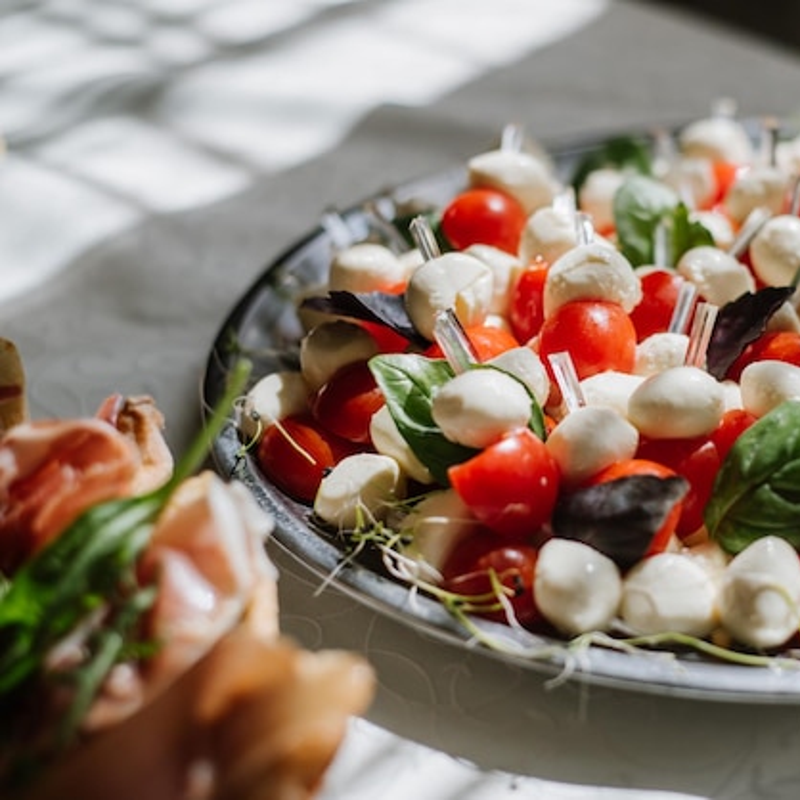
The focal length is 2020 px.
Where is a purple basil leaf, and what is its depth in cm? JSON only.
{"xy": [619, 515], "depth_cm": 50.0}
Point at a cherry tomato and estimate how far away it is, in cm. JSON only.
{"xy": [510, 485], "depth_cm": 50.8}
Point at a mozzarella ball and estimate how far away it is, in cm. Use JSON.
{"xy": [764, 594], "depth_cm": 48.7}
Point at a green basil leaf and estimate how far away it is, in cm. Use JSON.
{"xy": [795, 473], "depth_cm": 50.9}
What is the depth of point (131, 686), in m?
0.422
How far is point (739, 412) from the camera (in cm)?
54.7
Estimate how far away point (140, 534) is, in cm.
43.6
